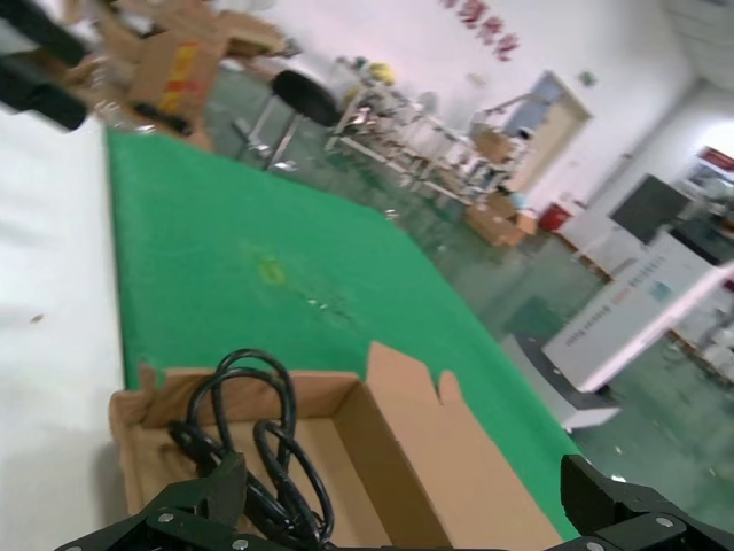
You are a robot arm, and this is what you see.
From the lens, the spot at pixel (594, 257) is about 6.58 m away.
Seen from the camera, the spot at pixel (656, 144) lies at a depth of 6.35 m.
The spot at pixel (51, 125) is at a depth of 0.54 m.
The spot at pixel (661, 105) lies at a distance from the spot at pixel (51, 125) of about 7.68 m.
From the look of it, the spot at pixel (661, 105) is 6.31 m from the camera.
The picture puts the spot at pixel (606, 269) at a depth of 6.46 m.
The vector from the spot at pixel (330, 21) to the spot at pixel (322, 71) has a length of 0.46 m.
